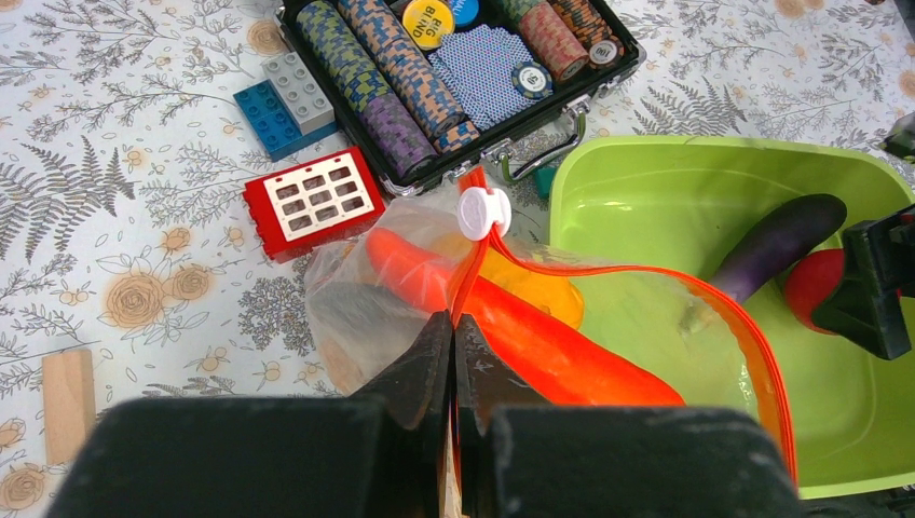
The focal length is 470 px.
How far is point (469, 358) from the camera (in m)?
0.101
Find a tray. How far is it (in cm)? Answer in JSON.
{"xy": [567, 105], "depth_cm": 43.0}
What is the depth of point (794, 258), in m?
0.427
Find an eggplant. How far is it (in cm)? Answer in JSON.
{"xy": [805, 220], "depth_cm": 43.2}
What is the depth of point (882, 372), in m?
0.430
